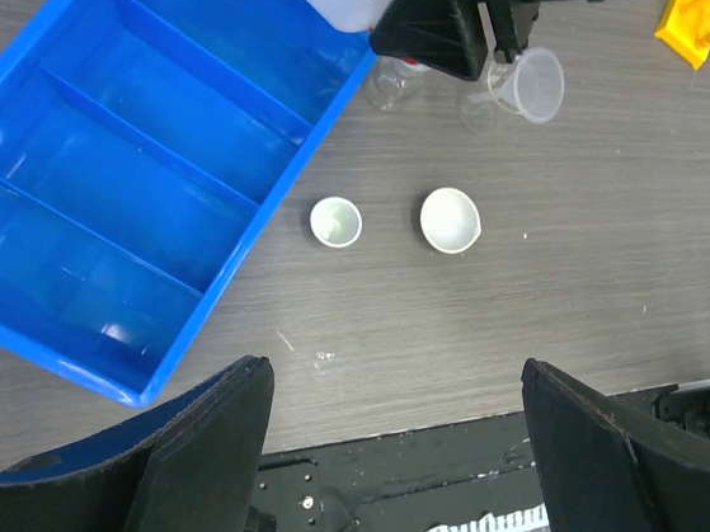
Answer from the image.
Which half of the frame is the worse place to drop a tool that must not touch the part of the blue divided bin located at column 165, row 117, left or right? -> Left
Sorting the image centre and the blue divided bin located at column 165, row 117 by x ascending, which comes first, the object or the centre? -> The object
